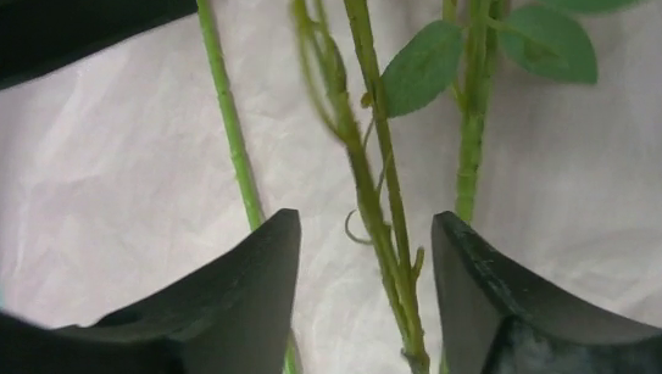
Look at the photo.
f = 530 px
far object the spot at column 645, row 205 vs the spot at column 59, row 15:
The spot at column 59, row 15
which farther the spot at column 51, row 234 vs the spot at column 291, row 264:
The spot at column 51, row 234
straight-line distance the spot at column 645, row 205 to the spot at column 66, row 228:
29.3 cm
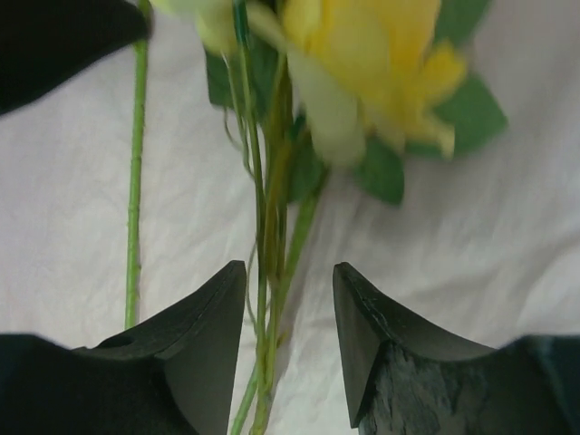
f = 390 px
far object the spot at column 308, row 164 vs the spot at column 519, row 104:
The spot at column 308, row 164
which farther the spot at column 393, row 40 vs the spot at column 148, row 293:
The spot at column 148, row 293
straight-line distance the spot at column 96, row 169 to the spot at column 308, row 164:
13.4 cm
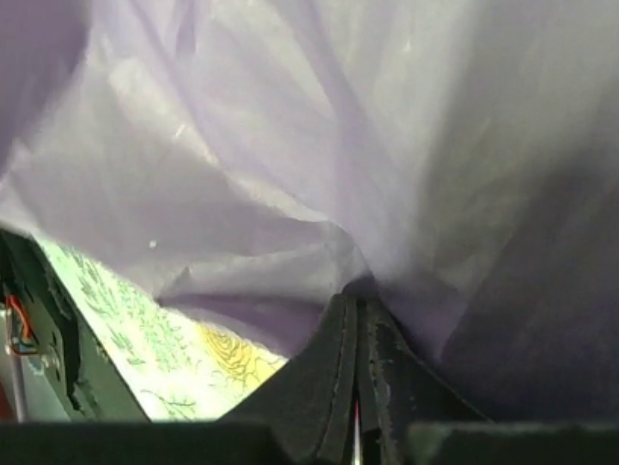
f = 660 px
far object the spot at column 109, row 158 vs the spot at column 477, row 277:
The spot at column 109, row 158
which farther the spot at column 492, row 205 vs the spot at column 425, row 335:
The spot at column 425, row 335
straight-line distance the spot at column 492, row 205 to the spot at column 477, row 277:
1.4 cm
